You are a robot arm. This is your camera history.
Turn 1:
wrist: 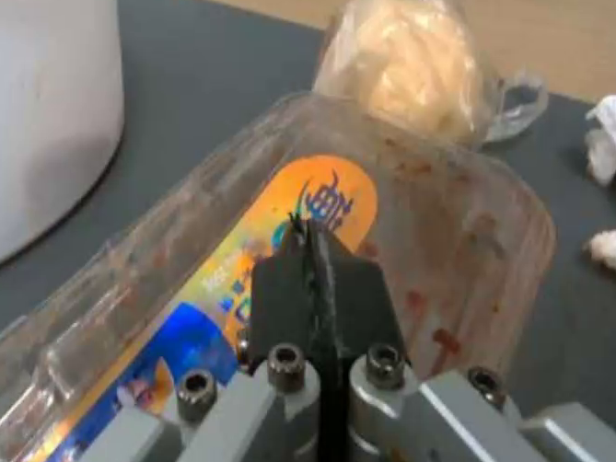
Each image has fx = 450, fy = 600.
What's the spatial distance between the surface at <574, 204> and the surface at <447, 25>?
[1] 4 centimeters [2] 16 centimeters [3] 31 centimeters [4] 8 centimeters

[4]

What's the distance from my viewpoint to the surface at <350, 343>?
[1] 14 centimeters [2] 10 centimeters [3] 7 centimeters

[2]

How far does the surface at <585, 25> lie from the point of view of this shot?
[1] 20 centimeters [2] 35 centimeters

[2]

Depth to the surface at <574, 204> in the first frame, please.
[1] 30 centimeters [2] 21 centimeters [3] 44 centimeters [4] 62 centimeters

[2]

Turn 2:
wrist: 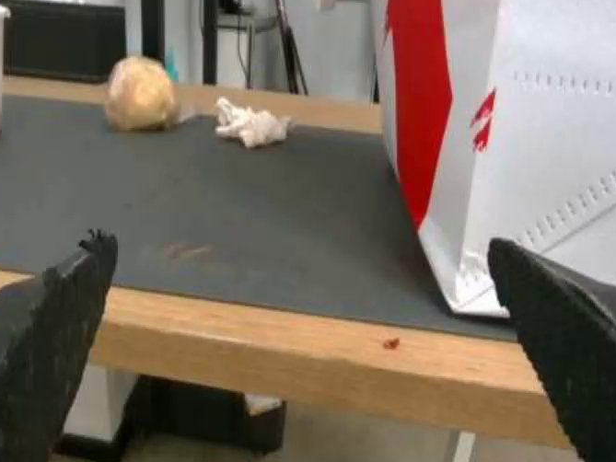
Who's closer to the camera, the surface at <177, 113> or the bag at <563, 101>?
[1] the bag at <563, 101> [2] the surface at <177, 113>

[1]

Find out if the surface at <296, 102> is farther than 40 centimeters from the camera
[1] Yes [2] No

[1]

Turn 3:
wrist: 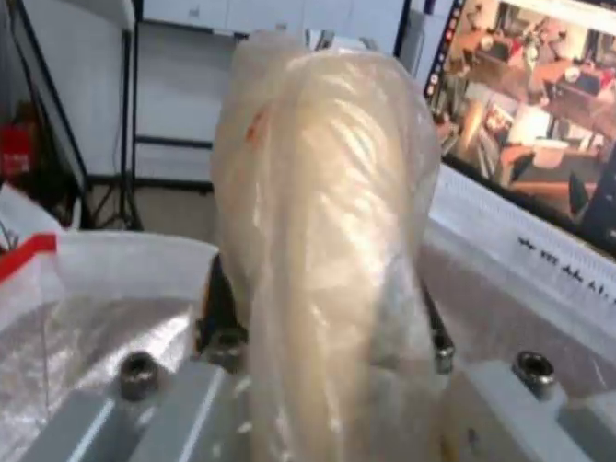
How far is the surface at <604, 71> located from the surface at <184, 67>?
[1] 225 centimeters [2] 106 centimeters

[1]

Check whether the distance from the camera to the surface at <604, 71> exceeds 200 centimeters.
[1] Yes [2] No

[2]

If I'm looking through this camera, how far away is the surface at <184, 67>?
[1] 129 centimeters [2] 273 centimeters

[2]

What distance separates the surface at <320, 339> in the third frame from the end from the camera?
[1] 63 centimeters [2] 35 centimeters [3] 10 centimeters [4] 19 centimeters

[3]

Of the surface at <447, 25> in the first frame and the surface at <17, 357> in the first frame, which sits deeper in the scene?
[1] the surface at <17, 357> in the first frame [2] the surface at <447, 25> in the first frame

[2]

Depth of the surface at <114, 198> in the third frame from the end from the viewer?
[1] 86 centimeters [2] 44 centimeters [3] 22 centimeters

[3]

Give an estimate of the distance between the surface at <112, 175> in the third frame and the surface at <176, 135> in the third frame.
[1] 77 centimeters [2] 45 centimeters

[2]

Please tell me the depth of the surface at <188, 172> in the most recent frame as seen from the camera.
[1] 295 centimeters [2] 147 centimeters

[1]

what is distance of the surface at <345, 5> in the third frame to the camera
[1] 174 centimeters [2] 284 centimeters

[2]

